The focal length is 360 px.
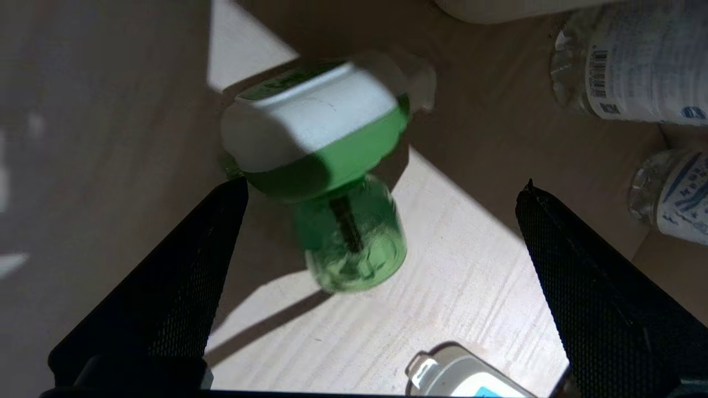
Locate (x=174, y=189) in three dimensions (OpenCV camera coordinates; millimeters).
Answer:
(-70, -6, 139)

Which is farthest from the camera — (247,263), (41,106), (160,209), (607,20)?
(607,20)

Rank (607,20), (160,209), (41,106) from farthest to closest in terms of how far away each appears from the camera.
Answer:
(607,20)
(160,209)
(41,106)

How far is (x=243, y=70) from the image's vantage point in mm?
140

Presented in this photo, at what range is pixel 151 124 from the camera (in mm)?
130

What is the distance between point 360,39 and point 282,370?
0.544 feet

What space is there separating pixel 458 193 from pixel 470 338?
11.0 cm

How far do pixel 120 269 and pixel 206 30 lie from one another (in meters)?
0.10

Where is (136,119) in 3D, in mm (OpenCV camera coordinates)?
(-78, -30, 128)

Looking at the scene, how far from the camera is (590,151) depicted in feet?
0.84

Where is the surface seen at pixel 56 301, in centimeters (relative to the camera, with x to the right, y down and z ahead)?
(-10.9, 3.6, 13.1)

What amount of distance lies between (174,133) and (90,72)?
0.03m

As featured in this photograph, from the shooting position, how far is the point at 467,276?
0.758 ft

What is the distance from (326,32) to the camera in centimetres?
15.1

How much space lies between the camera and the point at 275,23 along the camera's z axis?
14.1cm

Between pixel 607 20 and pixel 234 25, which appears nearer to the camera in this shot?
pixel 234 25

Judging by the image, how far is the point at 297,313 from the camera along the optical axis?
180mm

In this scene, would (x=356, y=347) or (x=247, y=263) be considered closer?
(x=247, y=263)

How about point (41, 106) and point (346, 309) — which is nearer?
point (41, 106)

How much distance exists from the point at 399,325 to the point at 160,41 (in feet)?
0.60

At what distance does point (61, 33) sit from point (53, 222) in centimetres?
6.3

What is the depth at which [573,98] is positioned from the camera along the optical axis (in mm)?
212

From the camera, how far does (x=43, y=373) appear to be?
13.5 cm
